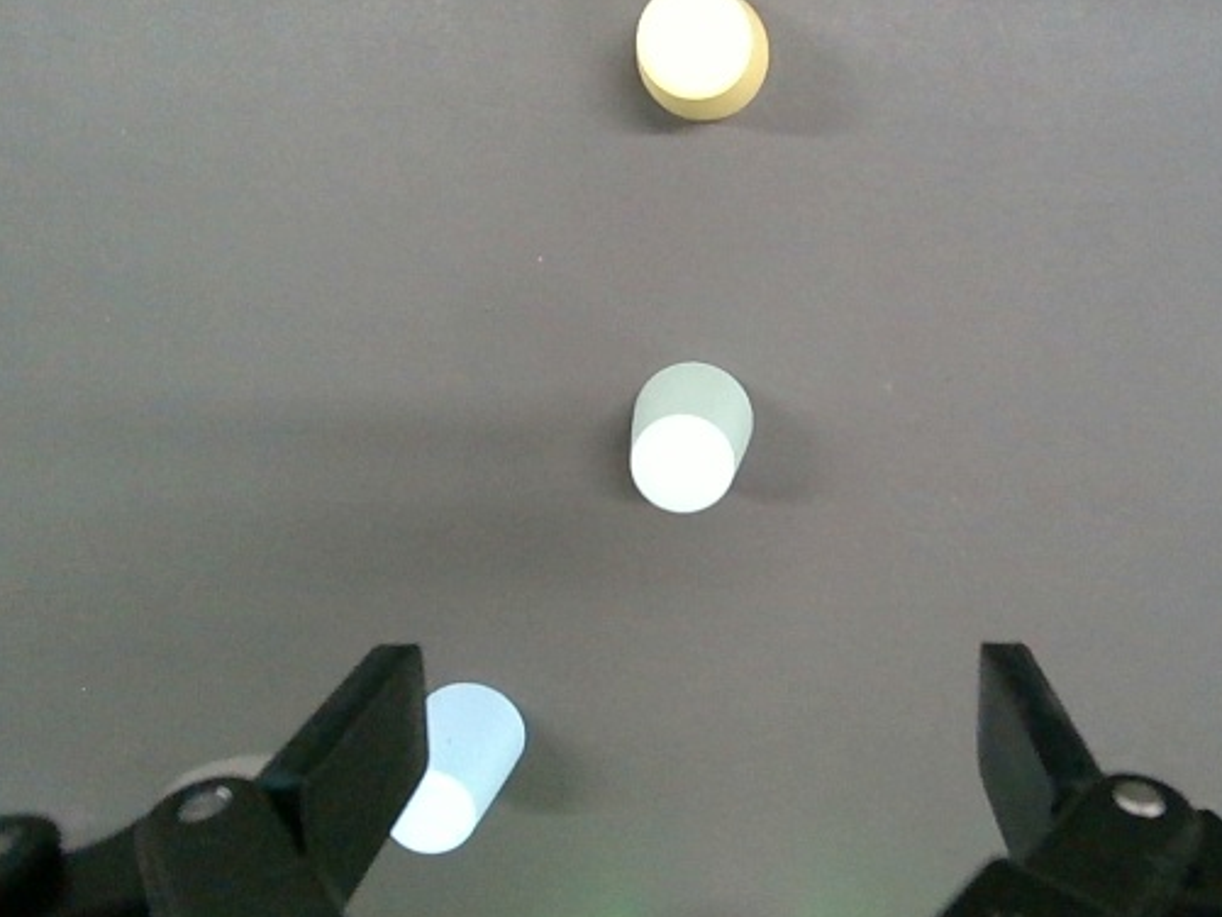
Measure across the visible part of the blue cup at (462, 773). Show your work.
True span: about 10.3 cm
Edge pixels: (441, 854), (486, 687)
Span in the image = sqrt((486 - 441)^2 + (854 - 687)^2) = 173 px
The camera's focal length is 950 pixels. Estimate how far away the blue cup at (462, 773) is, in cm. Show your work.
Distance from the camera = focal length * true span / span in the image = 950 * 10.3 / 173 = 56.6 cm
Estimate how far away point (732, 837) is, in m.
0.658
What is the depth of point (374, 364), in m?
0.588
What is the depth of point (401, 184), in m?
0.564
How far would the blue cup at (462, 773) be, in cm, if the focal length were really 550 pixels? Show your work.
Distance from the camera = focal length * true span / span in the image = 550 * 10.3 / 173 = 32.7 cm
